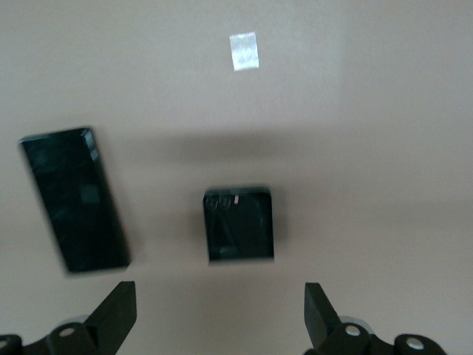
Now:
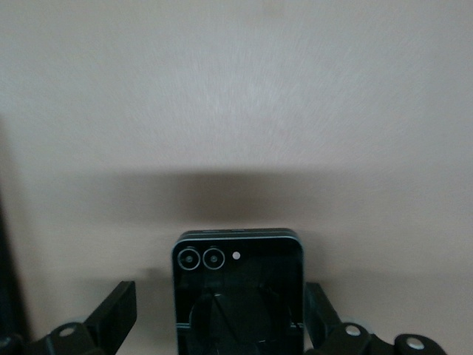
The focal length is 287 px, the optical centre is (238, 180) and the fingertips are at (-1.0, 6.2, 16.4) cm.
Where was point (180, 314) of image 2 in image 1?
[209, 236]
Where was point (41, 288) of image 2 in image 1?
[131, 219]
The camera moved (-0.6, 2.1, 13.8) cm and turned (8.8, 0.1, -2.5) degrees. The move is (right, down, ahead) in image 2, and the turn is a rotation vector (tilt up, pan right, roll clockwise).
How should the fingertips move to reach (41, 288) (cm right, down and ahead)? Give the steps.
Same point in image 1: (131, 219)
Lens distortion: small
With the camera's turn undone = (131, 219) rotated by (-8.8, -0.1, 2.5) degrees = (124, 260)
Parallax in x = 124 − 41 = 83 px
Pixels from centre = 124 − 238 = -114 px
Depth = (focal length × move right − pixels from centre × move ahead) ÷ parallax = (287 × (-0.6) − (-114) × 13.8) ÷ 83 = (-172.2 − (-1573.2)) ÷ 83 = 1401 ÷ 83 = 16.9 cm
Right of the camera = (x − centre x) × depth ÷ focal length = (41 − 238) × 16.9 ÷ 287 = -11.6 cm
Down from the camera = (y − centre y) × depth ÷ focal length = (288 − 180) × 16.9 ÷ 287 = 6.4 cm
From the fingertips = (right, down, depth) − fingertips = (-11.6, 6.4, 16.9) − (-1.0, 6.2, 16.4) = (-10.6, 0.2, 0.5) cm
Between the fingers? no
